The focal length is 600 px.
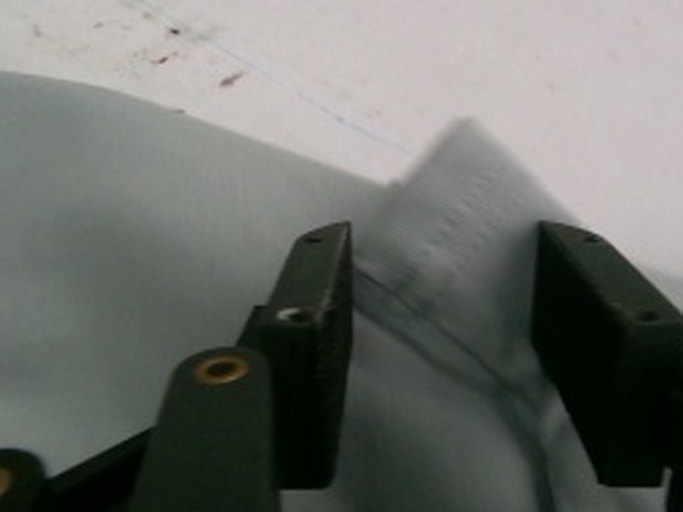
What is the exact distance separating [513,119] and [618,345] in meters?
0.156

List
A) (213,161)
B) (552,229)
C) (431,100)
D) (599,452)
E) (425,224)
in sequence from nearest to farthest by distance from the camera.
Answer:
1. (599,452)
2. (552,229)
3. (425,224)
4. (213,161)
5. (431,100)

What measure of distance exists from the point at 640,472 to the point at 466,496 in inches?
1.20

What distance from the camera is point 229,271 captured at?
125 mm

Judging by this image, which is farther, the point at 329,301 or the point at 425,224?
the point at 425,224

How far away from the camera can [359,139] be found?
0.198m

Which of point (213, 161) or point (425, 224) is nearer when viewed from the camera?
point (425, 224)

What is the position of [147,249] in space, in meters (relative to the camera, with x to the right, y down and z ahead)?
(-0.039, -0.001, 0.124)

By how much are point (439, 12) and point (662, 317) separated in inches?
8.33

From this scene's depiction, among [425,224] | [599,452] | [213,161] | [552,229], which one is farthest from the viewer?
[213,161]

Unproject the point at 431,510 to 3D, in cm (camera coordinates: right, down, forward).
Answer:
(1.4, 4.1, 9.6)

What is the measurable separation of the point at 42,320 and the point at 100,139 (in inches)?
1.73

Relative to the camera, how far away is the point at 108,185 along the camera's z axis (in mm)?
131

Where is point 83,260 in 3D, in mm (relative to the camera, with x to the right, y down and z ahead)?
(-51, 1, 123)

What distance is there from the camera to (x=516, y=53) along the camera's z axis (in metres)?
0.236

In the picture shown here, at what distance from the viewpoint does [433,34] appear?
0.785 ft

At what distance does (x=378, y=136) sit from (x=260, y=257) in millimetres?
86

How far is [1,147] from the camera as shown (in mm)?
134

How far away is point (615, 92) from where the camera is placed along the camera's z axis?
22.8 cm

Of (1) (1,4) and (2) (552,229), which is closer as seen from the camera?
(2) (552,229)

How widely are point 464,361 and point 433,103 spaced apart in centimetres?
12.6

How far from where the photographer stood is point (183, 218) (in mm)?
129

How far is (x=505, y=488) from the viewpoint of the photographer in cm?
9.6
